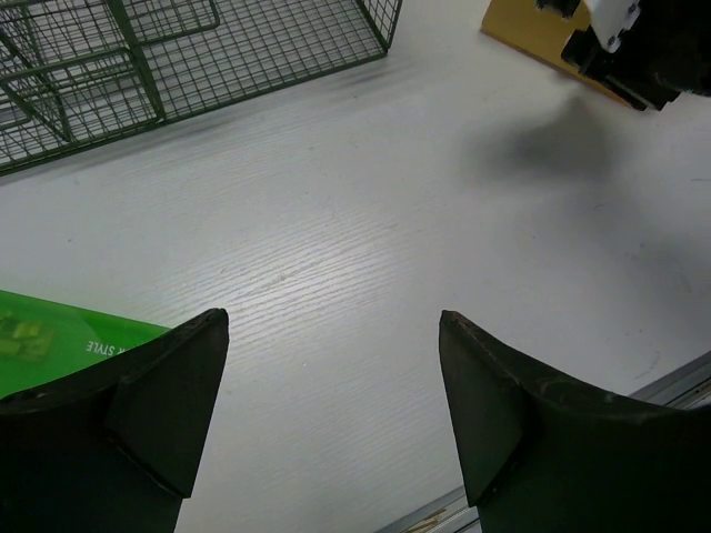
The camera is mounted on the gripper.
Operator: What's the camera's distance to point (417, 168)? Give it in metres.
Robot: 0.396m.
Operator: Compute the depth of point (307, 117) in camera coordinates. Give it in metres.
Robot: 0.400m.
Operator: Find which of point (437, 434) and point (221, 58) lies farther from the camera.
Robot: Point (221, 58).
